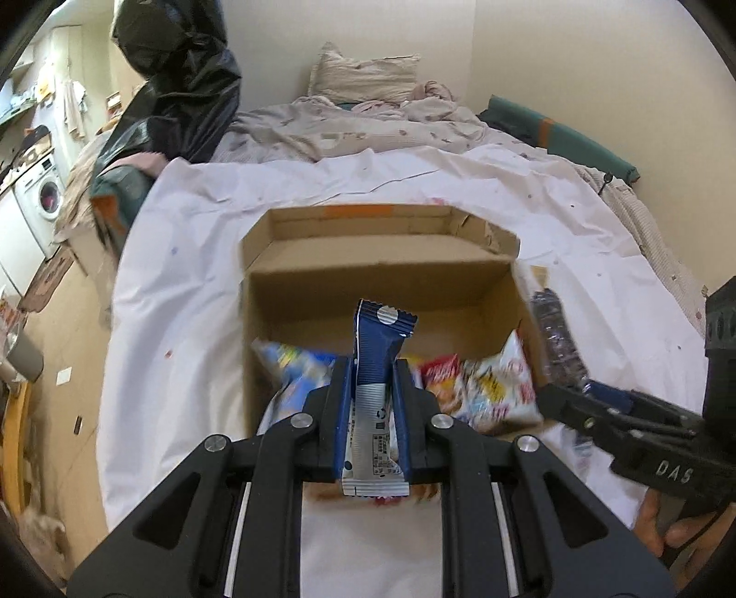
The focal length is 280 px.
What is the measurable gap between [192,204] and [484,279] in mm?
499

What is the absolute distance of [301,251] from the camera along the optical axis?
0.298m

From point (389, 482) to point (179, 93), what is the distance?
84.4 cm

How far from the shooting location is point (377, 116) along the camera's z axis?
94.3cm

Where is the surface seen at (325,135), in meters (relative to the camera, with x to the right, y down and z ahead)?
(-0.139, -0.498, 0.781)

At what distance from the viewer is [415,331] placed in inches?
13.30

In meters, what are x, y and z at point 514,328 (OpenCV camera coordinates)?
(0.164, 0.037, 0.290)

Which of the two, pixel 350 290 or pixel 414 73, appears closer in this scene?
pixel 350 290

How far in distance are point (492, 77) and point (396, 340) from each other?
181.2 centimetres

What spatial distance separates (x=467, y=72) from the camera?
4.242 ft

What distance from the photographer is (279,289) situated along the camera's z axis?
0.854 feet

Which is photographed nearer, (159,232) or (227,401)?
(227,401)

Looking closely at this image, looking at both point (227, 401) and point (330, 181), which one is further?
point (330, 181)

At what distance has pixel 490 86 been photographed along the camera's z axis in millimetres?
1227

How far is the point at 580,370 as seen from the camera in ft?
0.507

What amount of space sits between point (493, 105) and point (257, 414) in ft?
5.351

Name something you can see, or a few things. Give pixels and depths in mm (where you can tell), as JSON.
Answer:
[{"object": "bed", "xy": [184, 276], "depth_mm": 366}, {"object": "blue snack stick", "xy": [375, 364], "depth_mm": 117}, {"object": "black bag", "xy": [180, 88]}, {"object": "cardboard box", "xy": [368, 272], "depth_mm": 262}]

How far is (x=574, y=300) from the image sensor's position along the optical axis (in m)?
0.379
